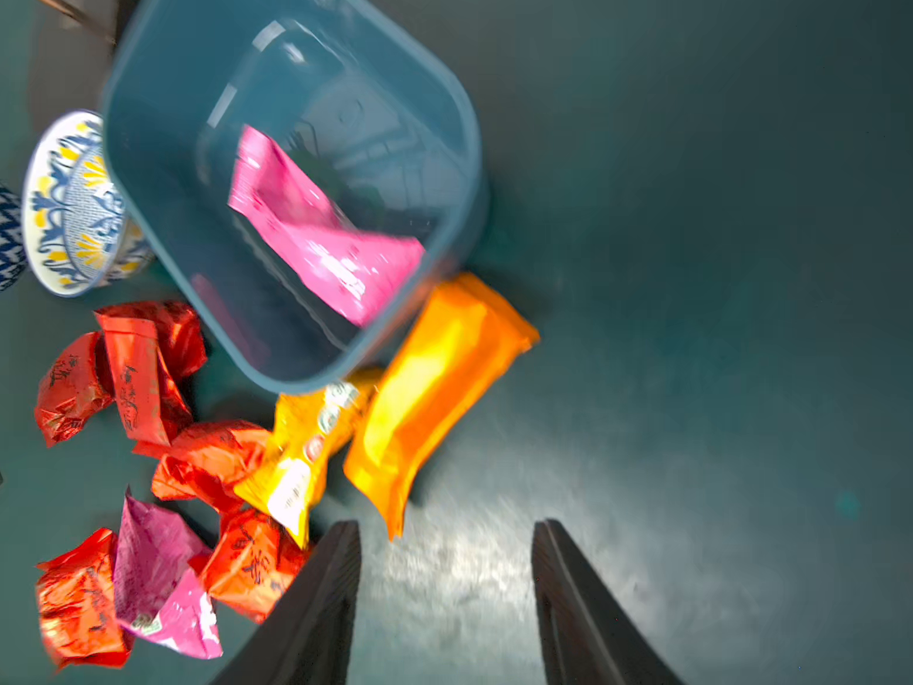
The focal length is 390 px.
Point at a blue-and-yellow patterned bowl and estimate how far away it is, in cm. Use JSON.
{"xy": [87, 248], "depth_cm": 31.4}
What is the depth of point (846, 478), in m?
0.174
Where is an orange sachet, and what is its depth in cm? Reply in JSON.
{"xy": [470, 334], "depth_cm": 20.2}
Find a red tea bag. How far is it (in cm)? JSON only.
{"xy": [75, 387], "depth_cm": 33.3}
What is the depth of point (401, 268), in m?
0.204
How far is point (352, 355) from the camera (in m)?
0.185
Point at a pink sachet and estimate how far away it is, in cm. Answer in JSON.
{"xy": [165, 610], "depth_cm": 25.9}
